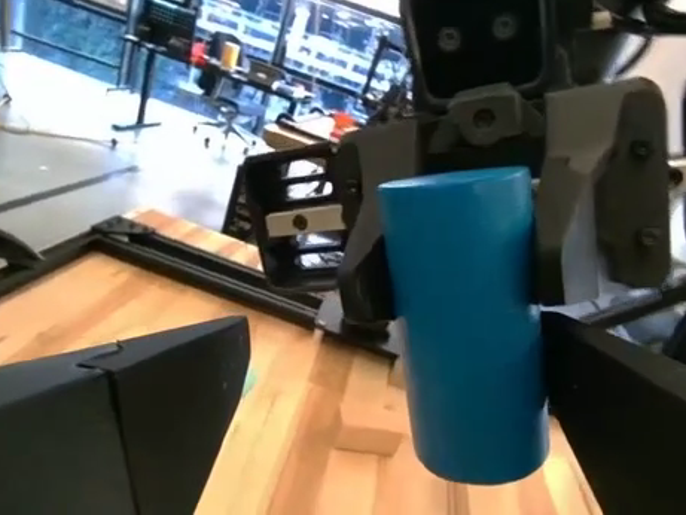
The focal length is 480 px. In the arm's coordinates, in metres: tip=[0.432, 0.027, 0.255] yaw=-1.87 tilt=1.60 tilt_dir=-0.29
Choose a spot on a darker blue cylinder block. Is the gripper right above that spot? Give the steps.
Darker blue cylinder block: pixel (462, 322)
Where the gripper would land: (390, 336)
Error right in the image ≈ 0.007 m
Error up in the image ≈ -0.018 m (as if seen from straight overhead; perspective puts the point's pixel above the landing spot)
Image right, in the arm's axes = (cos(yaw), sin(yaw)) = (cos(-1.87), sin(-1.87)) = (-0.295, -0.956)
Image up, in the arm's axes = (-sin(yaw), cos(yaw)) = (0.956, -0.295)
Move = error right * image right + error up * image up = 0.007 * (-0.295, -0.956) + (-0.018) * (0.956, -0.295) = (-0.019, -0.001) m
Goal = tip + move = (0.432, 0.027) + (-0.019, -0.001) = (0.413, 0.026) m
Length of the move = sqrt((-0.019)^2 + (-0.001)^2) = 0.019 m
Lined up (within 0.02 m)? 0.019 < 0.02, so yes
